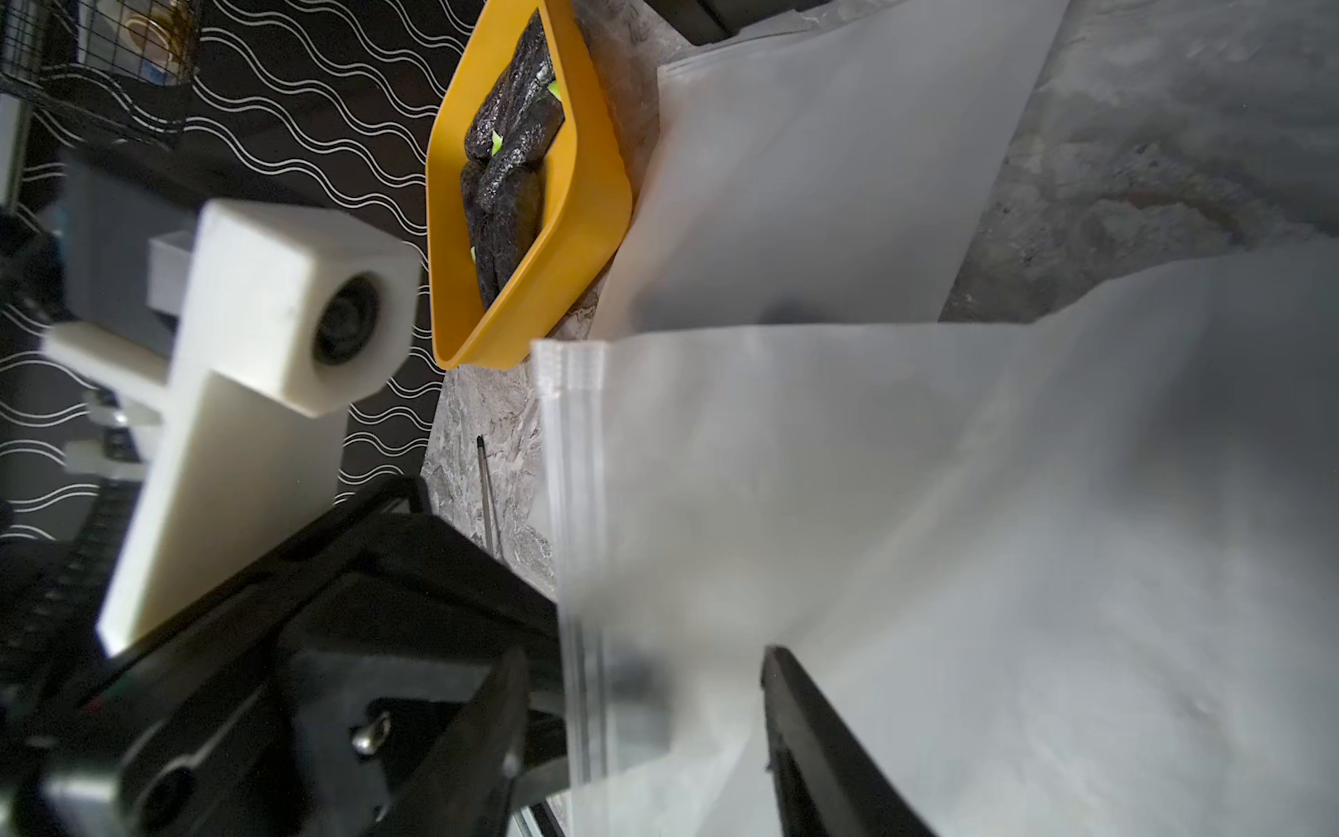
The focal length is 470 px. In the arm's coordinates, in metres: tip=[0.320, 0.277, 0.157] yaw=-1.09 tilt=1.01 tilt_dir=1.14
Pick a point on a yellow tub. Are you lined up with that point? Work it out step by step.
Yellow tub: at (588, 193)
Spot straight below the gripper: (899, 612)
Gap right in the picture ≈ -0.151 m
Gap up in the picture ≈ 0.245 m
Picture right, in the arm's axes = (cos(yaw), sin(yaw)) = (cos(-1.09), sin(-1.09)) = (0.462, -0.887)
Picture up, in the arm's axes = (-sin(yaw), cos(yaw)) = (0.887, 0.462)
Move = gap right * picture right + gap up * picture up = -0.151 * (0.462, -0.887) + 0.245 * (0.887, 0.462) = (0.148, 0.247) m
Goal = tip + move = (0.320, 0.277) + (0.148, 0.247) = (0.468, 0.524) m
Distance to move = sqrt(0.148^2 + 0.247^2) = 0.288 m
Lined up (within 0.02 m)? 0.288 >= 0.02, so no
